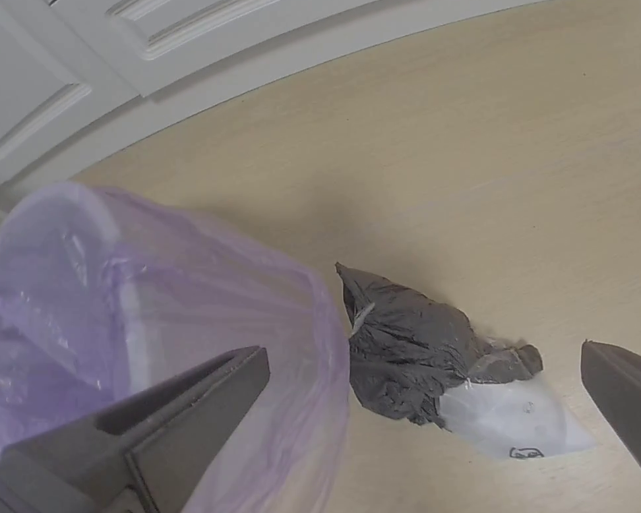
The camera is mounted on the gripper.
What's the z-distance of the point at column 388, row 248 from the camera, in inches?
13.7 in
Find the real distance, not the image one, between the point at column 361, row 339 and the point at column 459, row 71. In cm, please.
34.1 cm
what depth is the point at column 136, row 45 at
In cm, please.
36.8 cm
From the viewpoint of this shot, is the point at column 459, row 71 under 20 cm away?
no
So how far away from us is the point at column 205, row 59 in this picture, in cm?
40.2 cm
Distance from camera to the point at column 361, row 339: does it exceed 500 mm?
no
